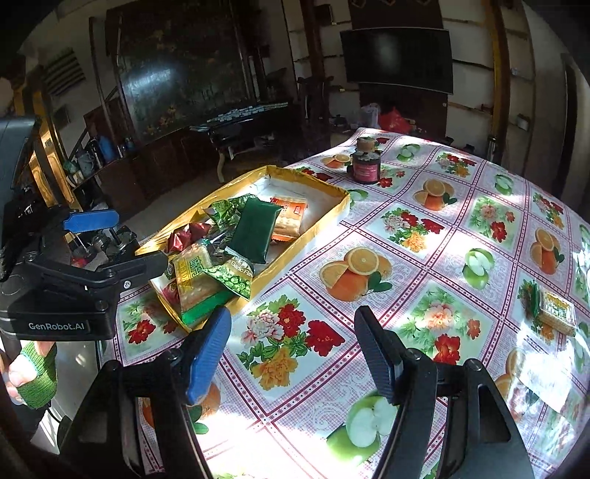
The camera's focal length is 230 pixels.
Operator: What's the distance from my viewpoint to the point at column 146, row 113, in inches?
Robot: 77.5 inches or so.
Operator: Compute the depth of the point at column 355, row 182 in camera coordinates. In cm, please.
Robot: Close to 42.8 centimeters.
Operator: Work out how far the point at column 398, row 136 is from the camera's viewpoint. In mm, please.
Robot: Depth: 512 millimeters.
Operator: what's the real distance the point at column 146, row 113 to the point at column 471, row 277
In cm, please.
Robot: It's about 314.7 centimeters.
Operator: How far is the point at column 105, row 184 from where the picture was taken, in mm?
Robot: The depth is 1925 millimeters.
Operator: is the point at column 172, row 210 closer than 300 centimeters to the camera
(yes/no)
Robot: Yes
